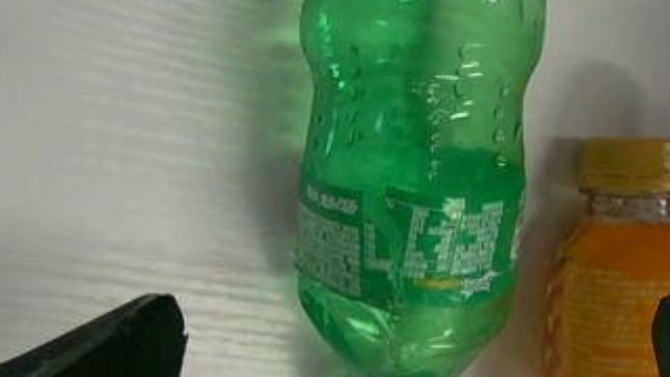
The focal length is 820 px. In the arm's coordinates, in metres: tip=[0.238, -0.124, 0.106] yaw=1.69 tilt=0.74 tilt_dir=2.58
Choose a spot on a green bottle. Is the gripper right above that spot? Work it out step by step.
Green bottle: at (421, 21)
Where the gripper would land: (249, 179)
Offset right in the picture: about 0.030 m
Offset up in the picture: about 0.046 m
Picture right, in the arm's axes = (cos(yaw), sin(yaw)) = (cos(1.69), sin(1.69)) = (-0.119, 0.993)
Picture up, in the arm's axes = (-sin(yaw), cos(yaw)) = (-0.993, -0.119)
Move = offset right * picture right + offset up * picture up = 0.030 * (-0.119, 0.993) + 0.046 * (-0.993, -0.119) = (-0.049, 0.024) m
New position = tip + move = (0.238, -0.124) + (-0.049, 0.024) = (0.189, -0.100) m
Length of the move = sqrt((-0.049)^2 + 0.024^2) = 0.055 m
Lined up (within 0.02 m)? 0.055 >= 0.02, so no
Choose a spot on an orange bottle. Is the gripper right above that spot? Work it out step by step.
Orange bottle: at (639, 250)
Where the gripper would land: (249, 179)
Offset right in the picture: about 0.111 m
Offset up in the picture: about -0.030 m
Picture right, in the arm's axes = (cos(yaw), sin(yaw)) = (cos(1.69), sin(1.69)) = (-0.119, 0.993)
Picture up, in the arm's axes = (-sin(yaw), cos(yaw)) = (-0.993, -0.119)
Move = offset right * picture right + offset up * picture up = 0.111 * (-0.119, 0.993) + (-0.030) * (-0.993, -0.119) = (0.017, 0.114) m
New position = tip + move = (0.238, -0.124) + (0.017, 0.114) = (0.255, -0.010) m
Length of the move = sqrt(0.017^2 + 0.114^2) = 0.115 m
Lined up (within 0.02 m)? 0.115 >= 0.02, so no
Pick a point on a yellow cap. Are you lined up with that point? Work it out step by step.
Yellow cap: at (616, 166)
Where the gripper would land: (249, 179)
Offset right in the picture: about 0.113 m
Offset up in the picture: about -0.006 m
Picture right, in the arm's axes = (cos(yaw), sin(yaw)) = (cos(1.69), sin(1.69)) = (-0.119, 0.993)
Picture up, in the arm's axes = (-sin(yaw), cos(yaw)) = (-0.993, -0.119)
Move = offset right * picture right + offset up * picture up = 0.113 * (-0.119, 0.993) + (-0.006) * (-0.993, -0.119) = (-0.007, 0.113) m
New position = tip + move = (0.238, -0.124) + (-0.007, 0.113) = (0.231, -0.011) m
Length of the move = sqrt((-0.007)^2 + 0.113^2) = 0.113 m
Lined up (within 0.02 m)? 0.113 >= 0.02, so no
